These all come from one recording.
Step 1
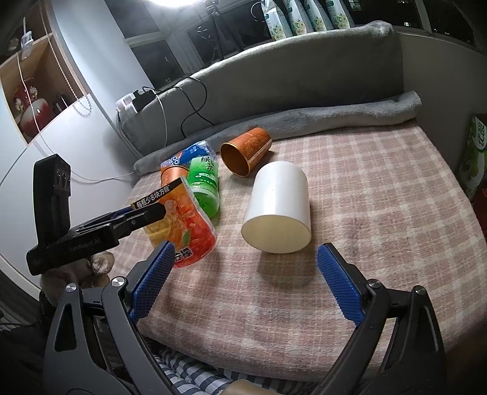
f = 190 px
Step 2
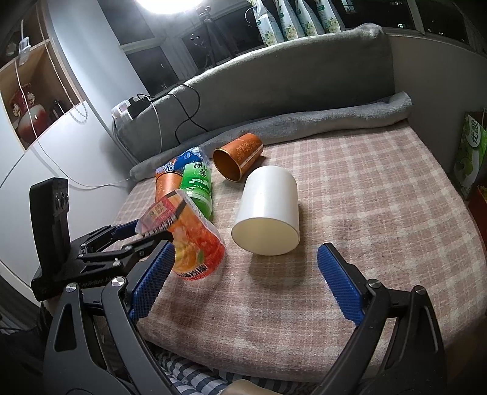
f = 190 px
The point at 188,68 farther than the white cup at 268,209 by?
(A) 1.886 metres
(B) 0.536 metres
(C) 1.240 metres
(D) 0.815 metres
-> (D) 0.815 metres
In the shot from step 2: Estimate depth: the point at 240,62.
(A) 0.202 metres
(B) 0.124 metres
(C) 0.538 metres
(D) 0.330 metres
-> (D) 0.330 metres
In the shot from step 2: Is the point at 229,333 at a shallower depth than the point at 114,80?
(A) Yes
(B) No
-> (A) Yes
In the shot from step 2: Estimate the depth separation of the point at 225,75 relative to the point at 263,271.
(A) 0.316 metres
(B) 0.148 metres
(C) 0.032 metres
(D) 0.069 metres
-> (B) 0.148 metres
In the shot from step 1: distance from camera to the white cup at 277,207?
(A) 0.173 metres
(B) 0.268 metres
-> (A) 0.173 metres
